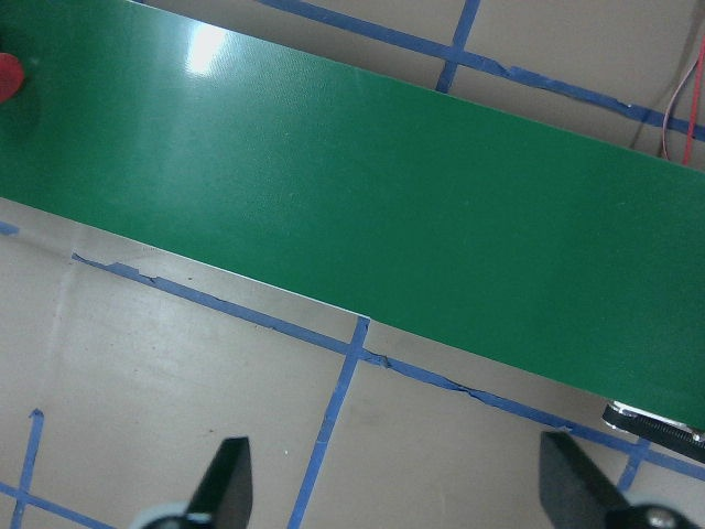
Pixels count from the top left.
Operator: Test item: indicate whether the red button is located left or right of the gripper.
Robot: It's left for the red button.
Operator: How far forward until the jaws are level with the red button?
Robot: Estimated 0.192 meters.
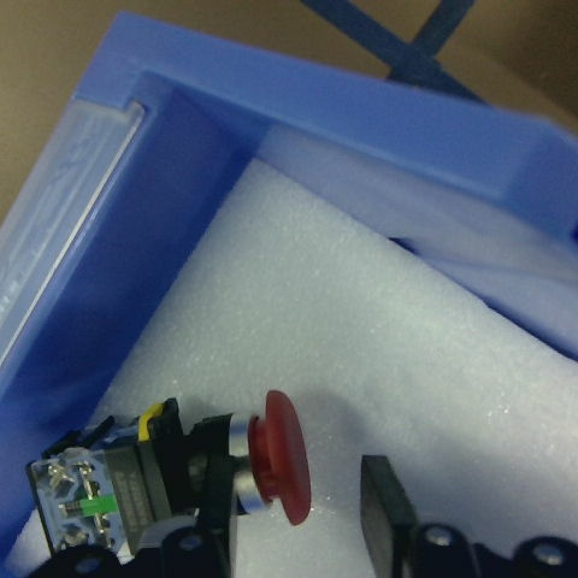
Operator: Test item: indicate whether the white foam sheet near 508,444 is located left or right of the gripper.
Robot: It's right for the white foam sheet near 508,444.
Operator: How far forward until the jaws are level with the white foam sheet near 508,444?
Robot: Estimated 0.024 meters.
